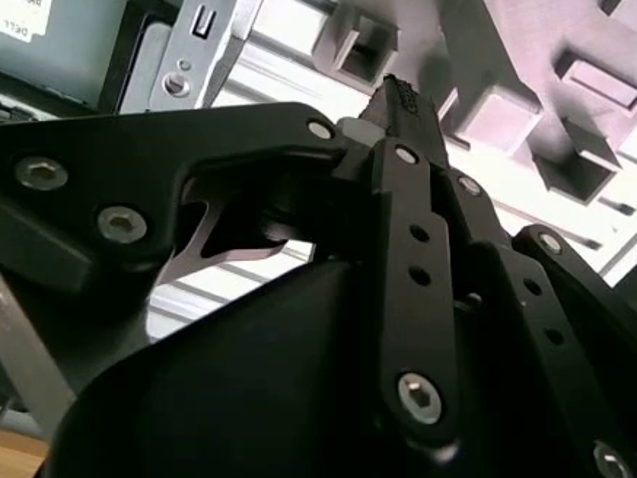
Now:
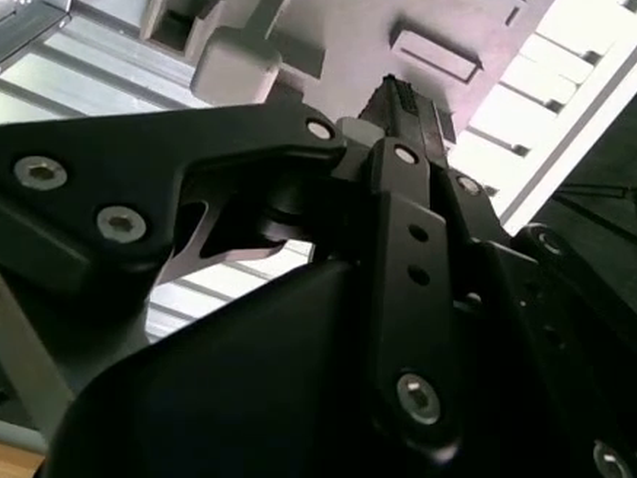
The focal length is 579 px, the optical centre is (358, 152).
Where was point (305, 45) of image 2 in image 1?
[473, 73]
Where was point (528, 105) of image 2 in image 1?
out of view
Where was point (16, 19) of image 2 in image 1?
hidden
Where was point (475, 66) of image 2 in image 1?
out of view
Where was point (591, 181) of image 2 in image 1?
hidden
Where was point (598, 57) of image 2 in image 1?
out of view
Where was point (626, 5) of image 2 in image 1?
out of view
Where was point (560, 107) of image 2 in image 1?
out of view
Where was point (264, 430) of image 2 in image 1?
on the gripper
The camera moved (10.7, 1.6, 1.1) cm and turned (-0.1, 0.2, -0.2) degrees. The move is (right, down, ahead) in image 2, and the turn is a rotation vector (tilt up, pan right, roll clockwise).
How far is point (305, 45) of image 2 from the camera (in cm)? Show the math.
In image 1: (473, 73)
Lens distortion: small
Without the rotation = (473, 73) rotated by (0.1, -0.2, 0.2) degrees = (471, 72)
Disparity in x = 471 - 305 = 166 px
Pixels from centre = 471 - 358 = 113 px
Depth = (focal length * move right - pixels from centre * move ahead) / disparity = (579 * 10.7 - 113 * 1.1) / 166 = (6195.3 - 124.3) / 166 = 6071 / 166 = 36.6 cm
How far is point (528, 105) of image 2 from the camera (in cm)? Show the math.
In image 1: out of view, so can't triangulate
Estimated depth ~ 39.1 cm
